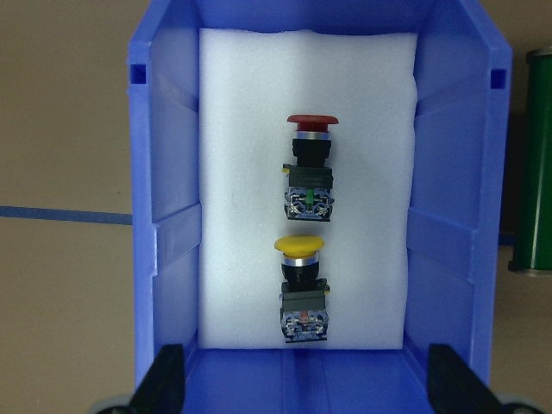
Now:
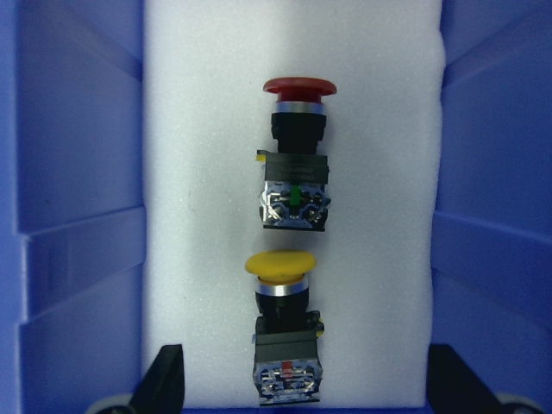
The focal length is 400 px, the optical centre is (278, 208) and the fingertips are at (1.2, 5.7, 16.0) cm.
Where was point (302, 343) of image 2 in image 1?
[315, 299]
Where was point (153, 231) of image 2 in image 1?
[207, 221]
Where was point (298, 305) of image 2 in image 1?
[312, 273]
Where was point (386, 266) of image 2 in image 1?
[374, 247]
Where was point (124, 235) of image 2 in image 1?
[191, 224]
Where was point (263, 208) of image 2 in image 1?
[287, 205]
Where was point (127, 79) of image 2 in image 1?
[190, 114]
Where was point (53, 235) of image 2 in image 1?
[164, 224]
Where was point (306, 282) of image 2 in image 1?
[317, 257]
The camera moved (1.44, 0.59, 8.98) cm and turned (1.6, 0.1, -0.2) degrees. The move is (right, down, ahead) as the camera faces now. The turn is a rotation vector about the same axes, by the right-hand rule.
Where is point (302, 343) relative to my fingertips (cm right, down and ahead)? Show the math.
Same point in image 1: (315, 299)
Lens distortion: small
Corrected for the turn = (315, 299) rotated by (-1.6, -0.1, 0.2) degrees = (314, 311)
Parallax in y = 311 − 343 = -32 px
Pixels from centre = 311 − 208 = 103 px
Depth = (focal length × move down − pixels from centre × move ahead) / parallax = (400 × 0.59 − 103 × 8.98) / (-32) = (236 − 924.94) / (-32) = -688.94 / (-32) = 21.5 cm
Right of the camera = (x − centre x) × depth / focal length = (302 − 278) × 21.5 / 400 = 1.3 cm
Down from the camera = (y − centre y) × depth / focal length = (343 − 208) × 21.5 / 400 = 7.3 cm
Offset = (right, down, depth) − fingertips = (1.3, 7.3, 21.5) − (1.2, 5.7, 16.0) = (0.1, 1.6, 5.5) cm
Would closing now pinch that exact spot? no
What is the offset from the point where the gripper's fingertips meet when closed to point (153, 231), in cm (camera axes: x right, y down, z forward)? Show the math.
Same point in image 1: (207, 221)
Lens distortion: small
Corrected for the turn = (207, 221) rotated by (-1.6, -0.1, 0.2) degrees = (206, 232)
Parallax in x = 206 − 153 = 53 px
Pixels from centre = 206 − 278 = -72 px
Depth = (focal length × move right − pixels from centre × move ahead) / parallax = (400 × 1.44 − (-72) × 8.98) / 53 = (576 − (-646.56)) / 53 = 1222.56 / 53 = 23.1 cm
Right of the camera = (x − centre x) × depth / focal length = (153 − 278) × 23.1 / 400 = -7.2 cm
Down from the camera = (y − centre y) × depth / focal length = (231 − 208) × 23.1 / 400 = 1.3 cm
Offset = (right, down, depth) − fingertips = (-7.2, 1.3, 23.1) − (1.2, 5.7, 16.0) = (-8.4, -4.4, 7.1) cm
Would closing now pinch that exact spot? no
